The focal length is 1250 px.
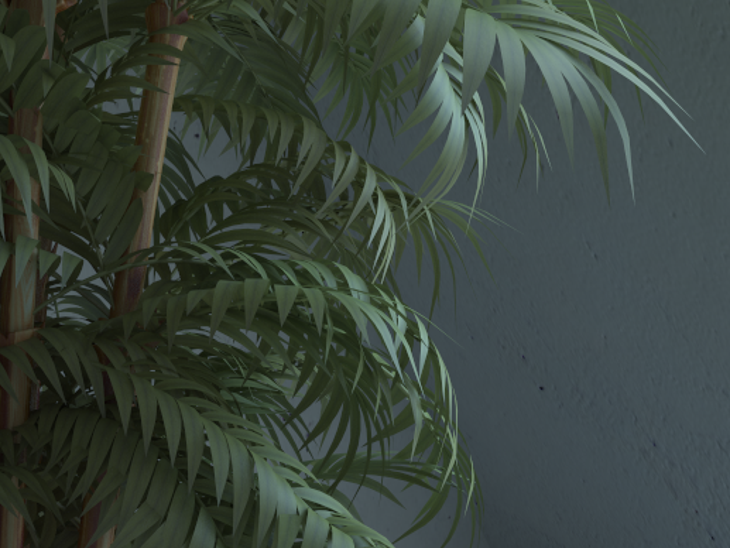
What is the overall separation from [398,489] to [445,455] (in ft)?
5.05

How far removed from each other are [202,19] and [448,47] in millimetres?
314

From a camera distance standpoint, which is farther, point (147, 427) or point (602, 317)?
point (602, 317)

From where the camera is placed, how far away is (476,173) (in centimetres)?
207

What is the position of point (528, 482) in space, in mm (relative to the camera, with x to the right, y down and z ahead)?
(332, 421, 2538)

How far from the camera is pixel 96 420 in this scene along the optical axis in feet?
2.93

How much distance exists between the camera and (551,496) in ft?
8.23

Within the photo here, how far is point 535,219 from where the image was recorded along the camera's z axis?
203 cm

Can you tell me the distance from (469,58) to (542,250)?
1.46 metres

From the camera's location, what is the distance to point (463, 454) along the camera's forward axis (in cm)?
109

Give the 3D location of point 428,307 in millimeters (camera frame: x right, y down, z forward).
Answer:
(123, 64, 2412)

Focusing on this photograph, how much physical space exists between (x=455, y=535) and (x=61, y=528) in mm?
1802

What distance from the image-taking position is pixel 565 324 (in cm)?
214

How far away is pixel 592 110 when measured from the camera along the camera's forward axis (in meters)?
0.63

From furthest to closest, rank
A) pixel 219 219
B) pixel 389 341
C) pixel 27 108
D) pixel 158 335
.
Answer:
pixel 219 219
pixel 158 335
pixel 27 108
pixel 389 341

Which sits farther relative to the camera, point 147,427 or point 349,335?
point 349,335

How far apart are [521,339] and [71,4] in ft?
4.83

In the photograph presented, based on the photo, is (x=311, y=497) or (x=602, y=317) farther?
(x=602, y=317)

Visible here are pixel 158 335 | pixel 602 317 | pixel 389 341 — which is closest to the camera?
pixel 389 341

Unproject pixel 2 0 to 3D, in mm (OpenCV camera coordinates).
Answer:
(-259, -195, 897)

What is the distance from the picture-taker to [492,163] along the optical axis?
2.02 metres

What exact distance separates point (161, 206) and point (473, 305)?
0.59m

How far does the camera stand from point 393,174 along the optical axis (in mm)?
2232
